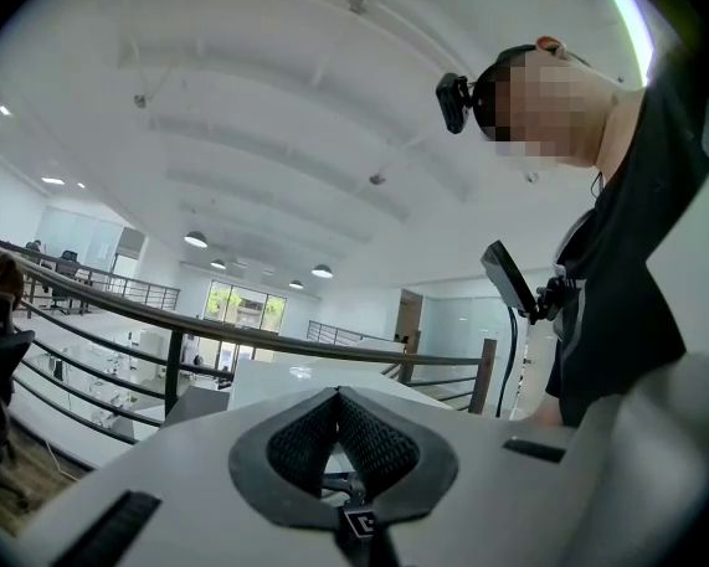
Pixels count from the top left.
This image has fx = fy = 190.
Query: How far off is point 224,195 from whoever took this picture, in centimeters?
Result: 412.2 centimeters.
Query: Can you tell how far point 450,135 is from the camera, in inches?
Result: 88.7 inches.
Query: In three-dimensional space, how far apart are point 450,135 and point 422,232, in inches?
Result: 84.6 inches.
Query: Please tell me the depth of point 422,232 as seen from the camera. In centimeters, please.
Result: 413.6 centimeters.
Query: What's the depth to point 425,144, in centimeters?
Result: 252.2 centimeters.
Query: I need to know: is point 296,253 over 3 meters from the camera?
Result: Yes.
